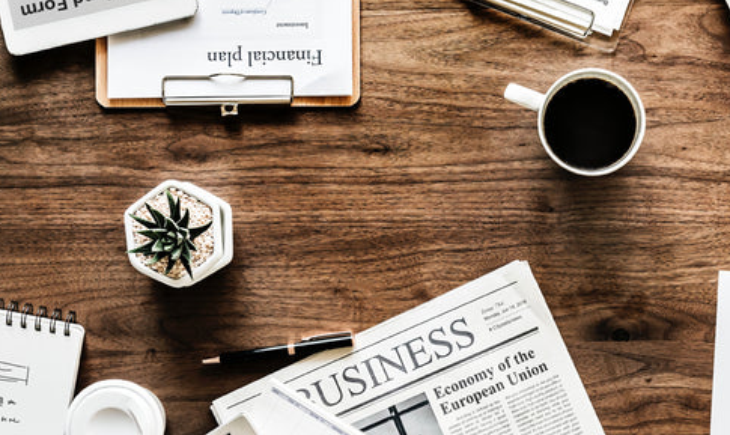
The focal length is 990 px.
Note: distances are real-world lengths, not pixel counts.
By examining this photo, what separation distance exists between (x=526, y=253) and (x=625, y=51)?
0.22 meters

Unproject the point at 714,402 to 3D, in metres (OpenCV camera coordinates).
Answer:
(0.35, 0.18, 0.95)

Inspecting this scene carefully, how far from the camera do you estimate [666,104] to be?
949 millimetres

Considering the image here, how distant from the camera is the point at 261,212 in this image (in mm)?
1003

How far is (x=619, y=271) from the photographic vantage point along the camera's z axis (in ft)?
3.15

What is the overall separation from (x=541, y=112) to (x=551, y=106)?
0.07ft

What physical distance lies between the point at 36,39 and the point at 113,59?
8 cm

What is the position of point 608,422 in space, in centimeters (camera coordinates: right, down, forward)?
(24, 20, 97)

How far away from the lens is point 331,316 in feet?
3.28

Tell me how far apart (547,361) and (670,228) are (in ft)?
0.59

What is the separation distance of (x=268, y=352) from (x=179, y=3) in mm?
356

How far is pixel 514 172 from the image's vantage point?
97cm

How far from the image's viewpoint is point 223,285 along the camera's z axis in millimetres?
1010

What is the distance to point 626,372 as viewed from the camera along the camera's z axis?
0.96 m

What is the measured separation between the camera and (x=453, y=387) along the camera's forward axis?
3.24ft

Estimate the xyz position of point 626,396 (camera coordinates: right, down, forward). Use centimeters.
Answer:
(26, 18, 96)

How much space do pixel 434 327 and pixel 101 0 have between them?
463mm

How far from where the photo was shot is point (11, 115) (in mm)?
1037
